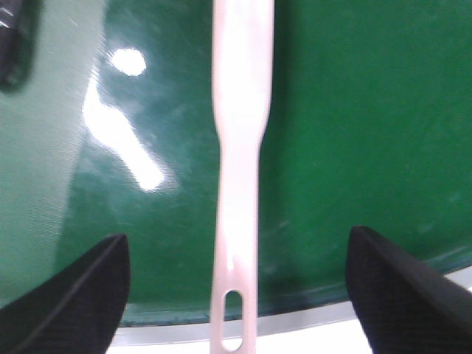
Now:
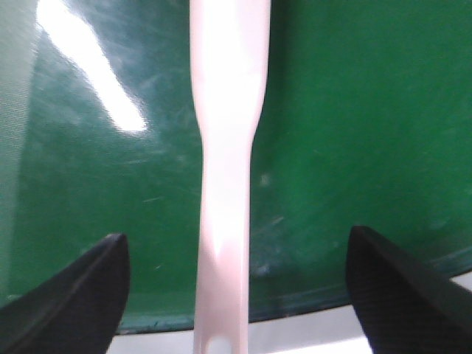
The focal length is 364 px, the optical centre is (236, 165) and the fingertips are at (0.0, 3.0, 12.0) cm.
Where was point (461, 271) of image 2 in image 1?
[451, 271]
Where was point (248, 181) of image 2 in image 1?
[256, 180]
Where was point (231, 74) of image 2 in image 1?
[244, 93]
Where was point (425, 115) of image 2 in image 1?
[406, 134]
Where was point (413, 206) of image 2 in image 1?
[402, 211]
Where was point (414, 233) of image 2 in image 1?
[405, 236]
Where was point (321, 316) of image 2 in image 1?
[322, 310]
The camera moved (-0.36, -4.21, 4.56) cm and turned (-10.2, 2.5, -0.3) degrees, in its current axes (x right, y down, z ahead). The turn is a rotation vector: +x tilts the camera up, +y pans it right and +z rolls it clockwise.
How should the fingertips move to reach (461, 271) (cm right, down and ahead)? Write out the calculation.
Same point in image 1: (451, 271)
Lens distortion: small
Without the rotation = (451, 271) rotated by (10.2, -2.5, 0.3) degrees = (423, 203)
Shift in y = 203 - 271 = -68 px
Pixels from centre = 203 - 165 = 38 px
Depth = (focal length * move down - pixels from centre * move ahead) / shift = (364 * (-4.21) - 38 * 4.56) / (-68) = (-1532.44 - 173.28) / (-68) = -1705.72 / (-68) = 25.1 cm
Right of the camera ~ 15.4 cm
Down from the camera ~ 7.3 cm
Offset = (right, down, depth) - fingertips = (15.4, 7.3, 25.1) - (0.0, 3.0, 12.0) = (15.4, 4.3, 13.1) cm
Between the fingers? no
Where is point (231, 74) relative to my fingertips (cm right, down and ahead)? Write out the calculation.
Same point in image 1: (244, 93)
Lens distortion: small
Without the rotation = (244, 93) rotated by (10.2, -2.5, 0.3) degrees = (229, 22)
Shift in y = 22 - 74 = -52 px
Pixels from centre = 22 - 165 = -143 px
Depth = (focal length * move down - pixels from centre * move ahead) / shift = (364 * (-4.21) - (-143) * 4.56) / (-52) = (-1532.44 - (-652.08)) / (-52) = -880.36 / (-52) = 16.9 cm
Right of the camera = (x - centre x) * depth / focal length = (231 - 236) * 16.9 / 364 = -0.2 cm
Down from the camera = (y - centre y) * depth / focal length = (74 - 165) * 16.9 / 364 = -4.2 cm
Offset = (right, down, depth) - fingertips = (-0.2, -4.2, 16.9) - (0.0, 3.0, 12.0) = (-0.2, -7.2, 4.9) cm
Between the fingers? no
